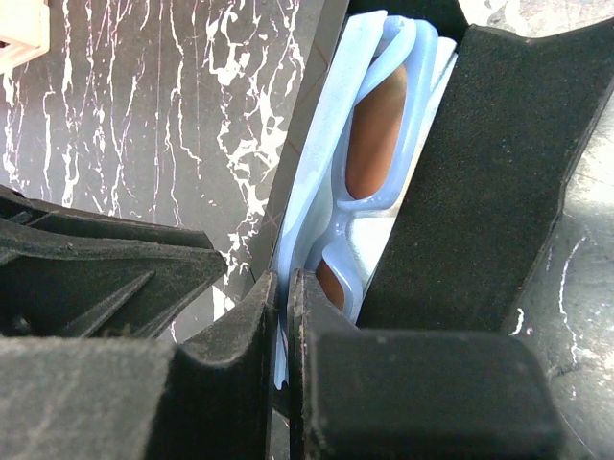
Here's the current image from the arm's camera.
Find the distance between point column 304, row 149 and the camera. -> 12.8 centimetres
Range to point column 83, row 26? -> 29.3 centimetres
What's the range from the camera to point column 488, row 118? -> 12.9 centimetres
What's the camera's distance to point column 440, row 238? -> 13.8 centimetres
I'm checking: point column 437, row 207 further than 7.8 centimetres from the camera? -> Yes
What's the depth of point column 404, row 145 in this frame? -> 12.1 centimetres
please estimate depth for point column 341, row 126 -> 11.9 centimetres
